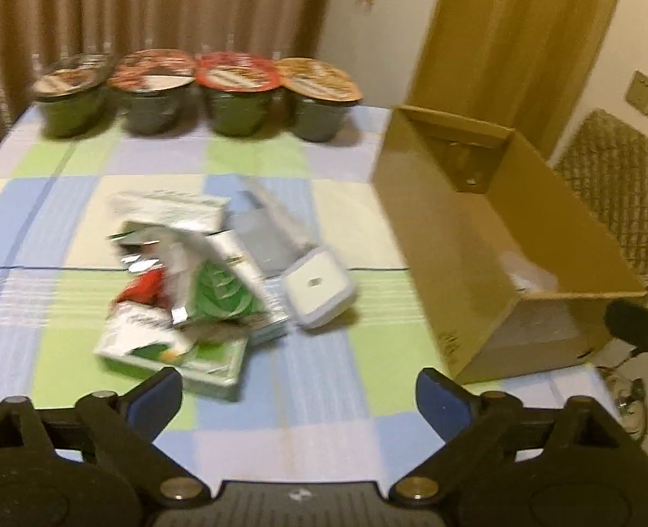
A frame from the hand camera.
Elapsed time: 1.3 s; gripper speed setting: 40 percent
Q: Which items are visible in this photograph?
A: Four lidded cups, a pile of small packages, a white rounded square item, an open cardboard box, a checked tablecloth and a black gripper are visible.
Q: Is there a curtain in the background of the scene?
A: Yes, there is.
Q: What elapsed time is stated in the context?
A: The stated elapsed time is 1.3 s.
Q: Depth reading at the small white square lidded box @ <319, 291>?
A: 36.8 cm
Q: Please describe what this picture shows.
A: A two-fingered gripper faces a table with a checked cloth, on which there are four lidded cups in a row, a pile of small packages and an open cardboard box.
